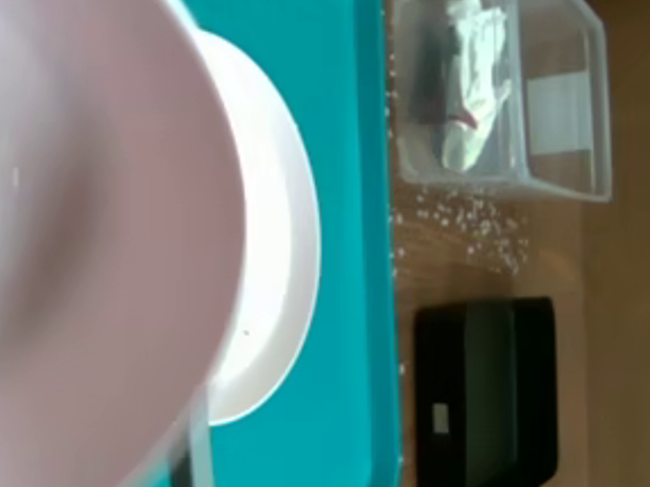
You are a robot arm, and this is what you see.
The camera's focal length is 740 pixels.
* **pixel column 250, row 451 range from camera:** 40 centimeters
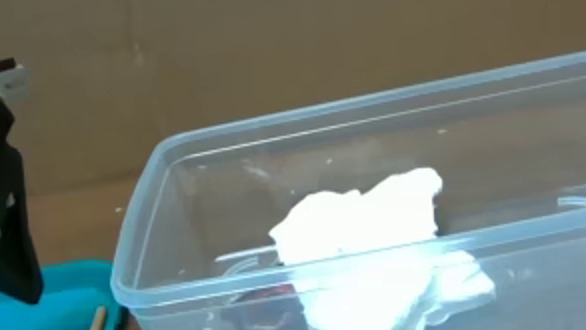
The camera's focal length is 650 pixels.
* **pixel column 383, row 121 range from camera:** 44 centimeters
